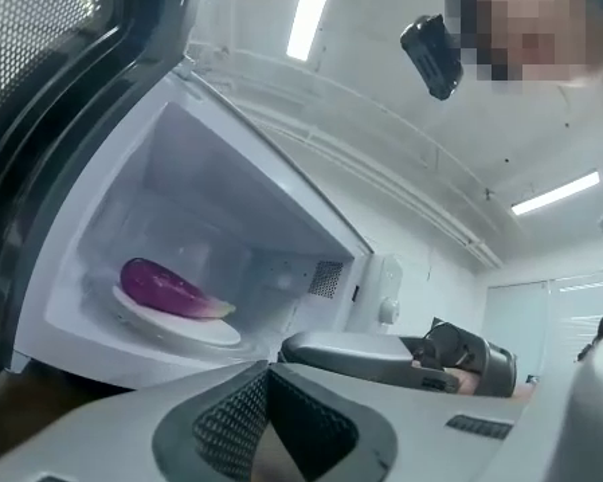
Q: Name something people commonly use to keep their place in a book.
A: A bookmark
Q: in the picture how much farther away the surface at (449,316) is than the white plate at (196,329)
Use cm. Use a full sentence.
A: From the viewpoint, the surface at (449,316) is farther than the white plate at (196,329) by approximately 271 cm.
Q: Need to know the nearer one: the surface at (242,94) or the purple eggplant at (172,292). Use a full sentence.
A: Between the surface at (242,94) and the purple eggplant at (172,292), the lens is nearest to the purple eggplant at (172,292).
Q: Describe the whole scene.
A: A gripper is in front of an open white microwave, which holds a purple eggplant on a white plate. Behind it is a bright room with white walls, pipes along the ceiling and long strip lights. A person's blurred-out face is partly in view at the top right.
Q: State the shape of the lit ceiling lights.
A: Long, thin rectangles
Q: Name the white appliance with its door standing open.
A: A microwave oven
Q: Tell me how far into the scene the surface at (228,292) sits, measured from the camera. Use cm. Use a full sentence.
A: Looking through the camera, the surface at (228,292) is about 41 cm away.
